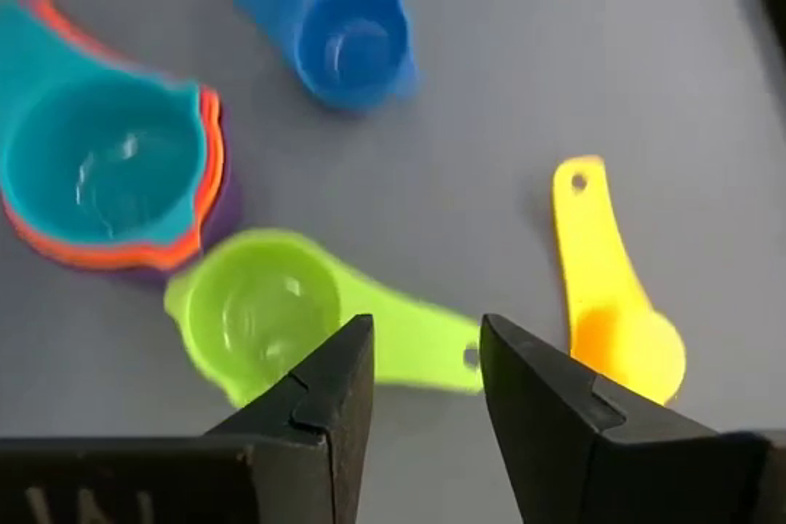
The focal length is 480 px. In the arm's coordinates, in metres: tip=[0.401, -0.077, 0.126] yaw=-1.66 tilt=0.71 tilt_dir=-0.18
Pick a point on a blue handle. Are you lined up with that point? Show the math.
Blue handle: pixel (19, 58)
Spot straight below the gripper: (401, 379)
Gap right in the picture ≈ -0.150 m
Gap up in the picture ≈ 0.112 m
Picture right, in the arm's axes = (cos(yaw), sin(yaw)) = (cos(-1.66), sin(-1.66)) = (-0.089, -0.996)
Picture up, in the arm's axes = (-sin(yaw), cos(yaw)) = (0.996, -0.089)
Move = gap right × picture right + gap up × picture up = -0.150 × (-0.089, -0.996) + 0.112 × (0.996, -0.089) = (0.125, 0.139) m
Target = tip + move = (0.401, -0.077) + (0.125, 0.139) = (0.526, 0.062) m
Length of the move = √(0.125² + 0.139²) = 0.187 m
Lined up (within 0.02 m)? 0.187 ≥ 0.02, so no
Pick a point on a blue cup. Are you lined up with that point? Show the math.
Blue cup: pixel (342, 38)
Spot straight below the gripper: (401, 379)
Gap right in the picture ≈ -0.031 m
Gap up in the picture ≈ 0.182 m
Picture right, in the arm's axes = (cos(yaw), sin(yaw)) = (cos(-1.66), sin(-1.66)) = (-0.089, -0.996)
Picture up, in the arm's axes = (-sin(yaw), cos(yaw)) = (0.996, -0.089)
Move = gap right × picture right + gap up × picture up = -0.031 × (-0.089, -0.996) + 0.182 × (0.996, -0.089) = (0.184, 0.015) m
Target = tip + move = (0.401, -0.077) + (0.184, 0.015) = (0.585, -0.062) m
Length of the move = √(0.184² + 0.015²) = 0.185 m
Lined up (within 0.02 m)? 0.185 ≥ 0.02, so no
